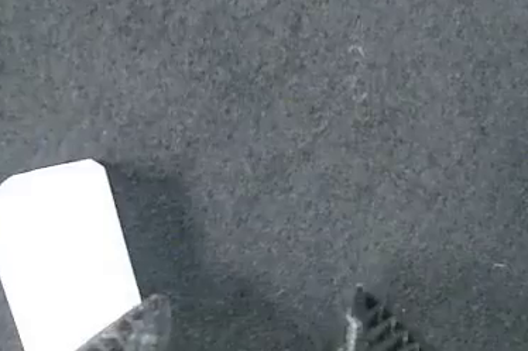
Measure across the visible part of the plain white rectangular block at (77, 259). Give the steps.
True span: about 2.7 cm
Edges: (1, 285), (124, 244)
Apparent span = sqrt((124 - 1)^2 + (285 - 244)^2) = 130 px
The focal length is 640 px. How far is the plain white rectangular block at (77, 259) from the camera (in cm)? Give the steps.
Distance from the camera = focal length * true span / apparent span = 640 * 2.7 / 130 = 13.3 cm
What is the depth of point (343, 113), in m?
0.14
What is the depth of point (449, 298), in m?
0.15
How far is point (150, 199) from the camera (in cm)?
14.2
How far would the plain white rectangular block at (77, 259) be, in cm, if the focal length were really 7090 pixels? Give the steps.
Distance from the camera = focal length * true span / apparent span = 7090 * 2.7 / 130 = 147.3 cm
